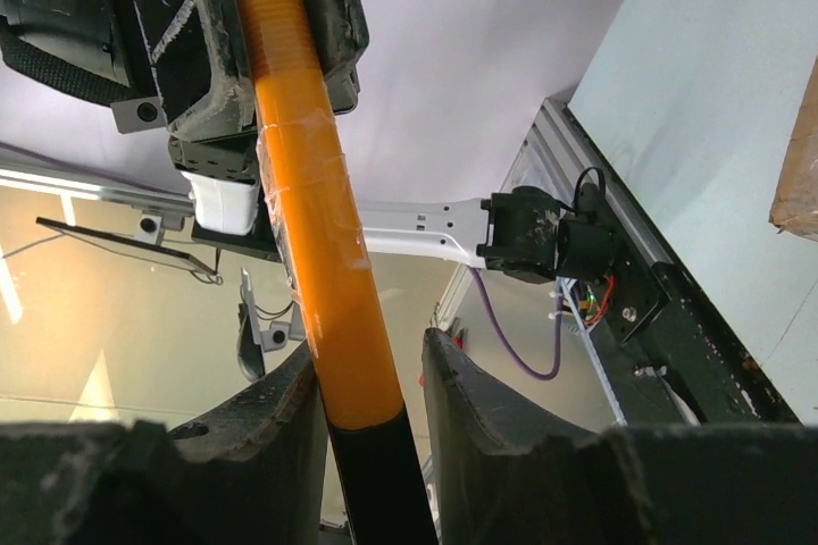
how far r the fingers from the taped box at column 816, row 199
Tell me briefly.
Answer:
My estimate: 15.9 cm.
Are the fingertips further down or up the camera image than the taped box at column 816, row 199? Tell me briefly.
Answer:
The fingertips are further down in the camera image.
